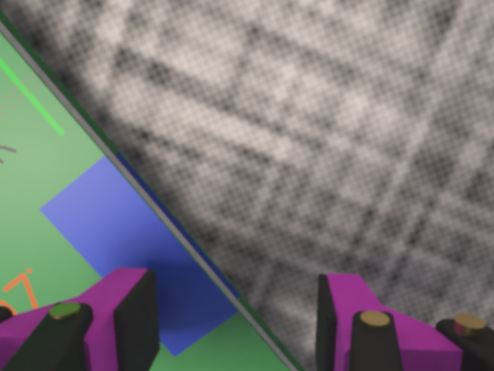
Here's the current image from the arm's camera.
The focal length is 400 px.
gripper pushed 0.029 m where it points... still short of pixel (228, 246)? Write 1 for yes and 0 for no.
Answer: 0
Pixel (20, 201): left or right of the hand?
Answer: left
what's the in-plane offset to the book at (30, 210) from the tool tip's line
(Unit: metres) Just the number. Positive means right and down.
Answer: [-0.048, -0.023]
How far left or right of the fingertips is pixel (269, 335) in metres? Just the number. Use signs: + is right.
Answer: 0.007
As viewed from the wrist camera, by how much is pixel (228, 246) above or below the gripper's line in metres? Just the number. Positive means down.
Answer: -0.010
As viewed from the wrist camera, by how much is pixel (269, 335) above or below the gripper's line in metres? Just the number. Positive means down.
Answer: 0.015
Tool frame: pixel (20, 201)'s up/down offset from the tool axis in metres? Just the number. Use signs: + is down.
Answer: -0.025
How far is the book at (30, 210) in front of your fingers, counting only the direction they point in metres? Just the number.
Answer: 0.005
